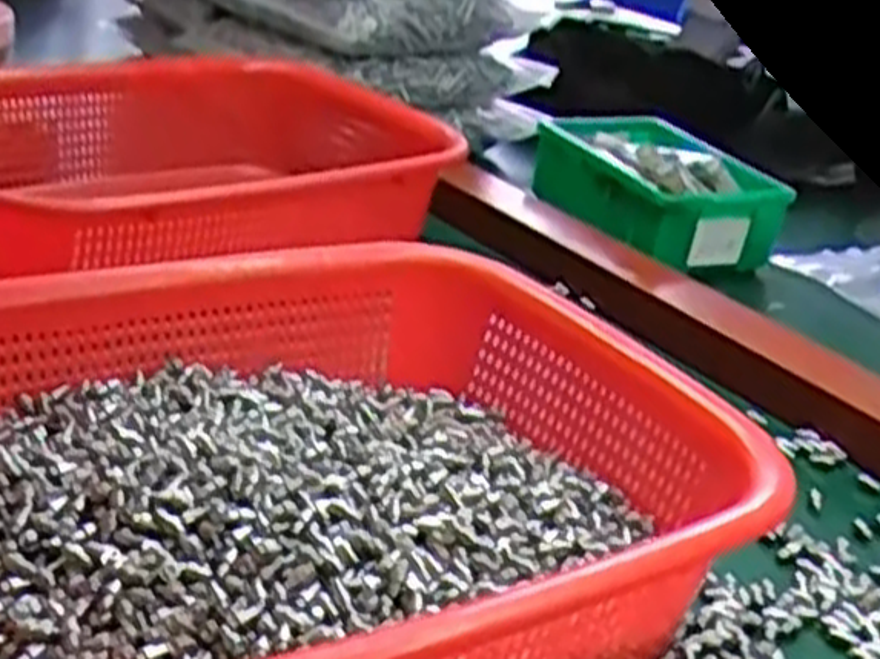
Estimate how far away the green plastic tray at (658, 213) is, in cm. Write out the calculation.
Edges: (537, 129), (773, 246)
Real size: about 16.8 cm
Size in pixels = sqrt((773 - 537)^2 + (246 - 129)^2) = 263 px
Focal length: about 1160 px
Distance from the camera = focal length * real size / size in pixels = 1160 * 16.8 / 263 = 74.1 cm
